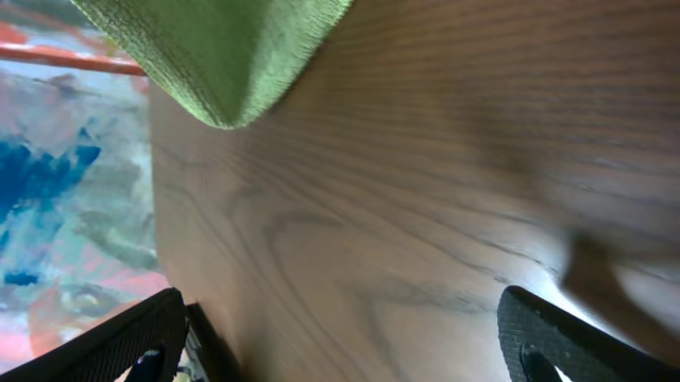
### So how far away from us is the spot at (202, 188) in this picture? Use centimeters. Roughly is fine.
41 centimeters

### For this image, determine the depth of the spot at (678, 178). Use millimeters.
78 millimeters

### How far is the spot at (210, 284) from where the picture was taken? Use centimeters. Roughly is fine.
41 centimeters

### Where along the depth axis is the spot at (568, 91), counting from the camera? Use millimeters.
95 millimeters

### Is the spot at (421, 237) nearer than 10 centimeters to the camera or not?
no

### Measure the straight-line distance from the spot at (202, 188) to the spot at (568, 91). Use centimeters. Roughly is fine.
39 centimeters

